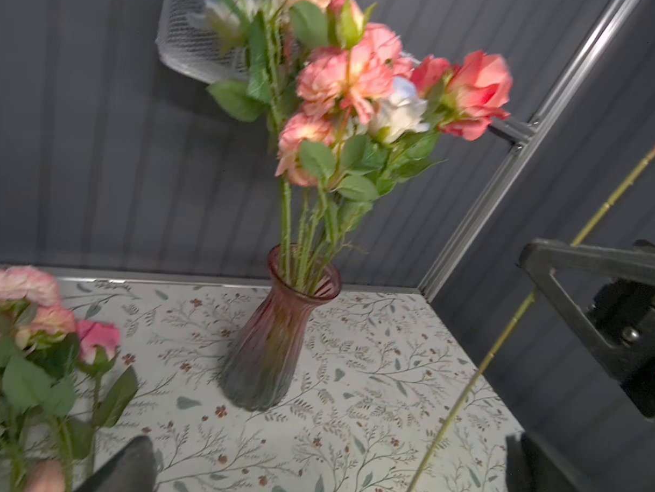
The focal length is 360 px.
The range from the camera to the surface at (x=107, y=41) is 17.5 in.
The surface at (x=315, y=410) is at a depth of 22.0 in.
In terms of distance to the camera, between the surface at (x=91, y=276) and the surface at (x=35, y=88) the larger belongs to the surface at (x=91, y=276).
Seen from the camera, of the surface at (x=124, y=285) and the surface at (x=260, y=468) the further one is the surface at (x=124, y=285).
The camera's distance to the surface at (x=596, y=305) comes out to 8.1 in.
